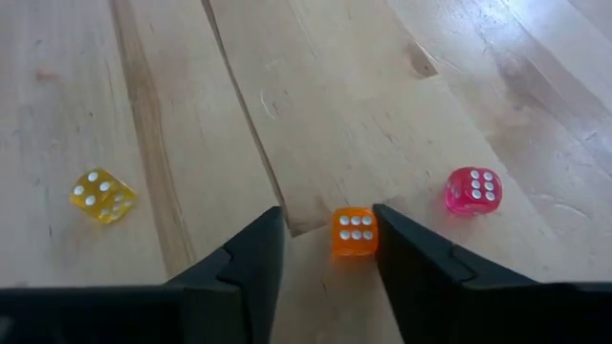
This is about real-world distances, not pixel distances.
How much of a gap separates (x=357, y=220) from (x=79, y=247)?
96 mm

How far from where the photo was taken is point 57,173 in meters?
0.12

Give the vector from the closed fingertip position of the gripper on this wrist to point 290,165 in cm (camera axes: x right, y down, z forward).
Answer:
(-1.6, -2.0, 1.2)

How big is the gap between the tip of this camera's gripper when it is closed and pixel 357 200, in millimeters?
14

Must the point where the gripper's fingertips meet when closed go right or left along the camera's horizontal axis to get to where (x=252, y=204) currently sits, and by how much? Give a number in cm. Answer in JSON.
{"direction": "left", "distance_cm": 2.9}

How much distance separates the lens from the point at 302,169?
0.12m

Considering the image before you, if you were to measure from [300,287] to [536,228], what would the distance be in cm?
8.8

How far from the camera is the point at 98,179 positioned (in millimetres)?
103

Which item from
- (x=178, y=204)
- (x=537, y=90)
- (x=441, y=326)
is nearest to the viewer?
(x=441, y=326)

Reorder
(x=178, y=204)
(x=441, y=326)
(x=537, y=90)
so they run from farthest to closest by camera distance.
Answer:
(x=537, y=90) → (x=178, y=204) → (x=441, y=326)

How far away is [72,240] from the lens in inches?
4.27

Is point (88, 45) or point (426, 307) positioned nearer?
point (426, 307)

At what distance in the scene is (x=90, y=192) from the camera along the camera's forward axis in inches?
4.01

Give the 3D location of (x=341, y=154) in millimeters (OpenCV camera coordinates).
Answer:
(15, -6, 123)

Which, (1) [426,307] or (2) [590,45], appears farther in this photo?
(2) [590,45]

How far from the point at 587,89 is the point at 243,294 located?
0.557ft

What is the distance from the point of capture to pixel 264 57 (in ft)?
0.46

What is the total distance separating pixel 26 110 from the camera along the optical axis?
0.422 feet

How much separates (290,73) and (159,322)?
120 millimetres

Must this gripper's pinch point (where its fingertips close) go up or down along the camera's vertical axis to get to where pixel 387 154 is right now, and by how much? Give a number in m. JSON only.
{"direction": "up", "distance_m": 0.025}

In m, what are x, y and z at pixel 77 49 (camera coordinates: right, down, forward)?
(-0.104, -0.056, 0.142)

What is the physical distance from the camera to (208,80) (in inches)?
5.36

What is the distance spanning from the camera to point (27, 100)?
13.0 cm

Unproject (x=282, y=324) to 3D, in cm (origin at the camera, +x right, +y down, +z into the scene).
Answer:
(-0.7, 4.9, 9.9)

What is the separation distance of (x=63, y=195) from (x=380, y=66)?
13.8 cm

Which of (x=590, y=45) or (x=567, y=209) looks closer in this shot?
(x=567, y=209)

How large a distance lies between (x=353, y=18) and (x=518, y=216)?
0.11 m
